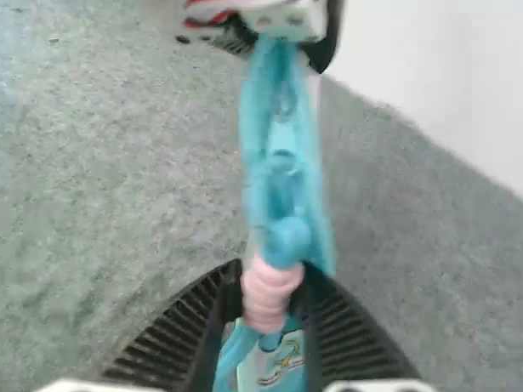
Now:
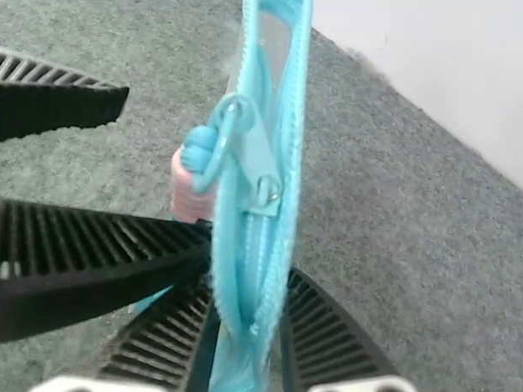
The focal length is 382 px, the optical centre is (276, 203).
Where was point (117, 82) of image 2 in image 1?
[178, 129]
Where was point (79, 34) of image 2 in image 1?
[147, 92]
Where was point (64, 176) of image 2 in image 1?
[130, 205]
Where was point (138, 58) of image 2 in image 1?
[195, 110]
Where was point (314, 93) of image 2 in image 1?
[350, 140]
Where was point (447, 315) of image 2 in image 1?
[502, 343]
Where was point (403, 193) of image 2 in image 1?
[444, 226]
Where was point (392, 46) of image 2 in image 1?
[418, 99]
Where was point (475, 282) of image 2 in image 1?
out of view
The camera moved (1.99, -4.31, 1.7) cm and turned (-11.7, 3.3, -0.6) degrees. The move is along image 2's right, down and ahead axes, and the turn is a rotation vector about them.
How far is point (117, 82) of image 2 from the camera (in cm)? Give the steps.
In image 1: (178, 129)
Lens distortion: small
With the camera's turn undone = (178, 129) rotated by (11.7, -3.3, 0.6) degrees = (148, 40)
Disparity in y = 40 − 82 = -42 px
Pixels from centre = 40 − 203 = -163 px
Depth = (focal length × move down − pixels from centre × move ahead) ÷ disparity = (382 × (-4.31) − (-163) × 1.7) ÷ (-42) = (-1646.42 − (-277.1)) ÷ (-42) = -1369.32 ÷ (-42) = 32.6 cm
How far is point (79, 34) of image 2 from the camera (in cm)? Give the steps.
In image 1: (147, 92)
Lens distortion: small
With the camera's turn undone = (147, 92) rotated by (11.7, -3.3, 0.6) degrees = (111, -5)
Disparity in y = -5 − 34 = -39 px
Pixels from centre = -5 − 203 = -208 px
Depth = (focal length × move down − pixels from centre × move ahead) ÷ disparity = (382 × (-4.31) − (-208) × 1.7) ÷ (-39) = (-1646.42 − (-353.6)) ÷ (-39) = -1292.82 ÷ (-39) = 33.1 cm
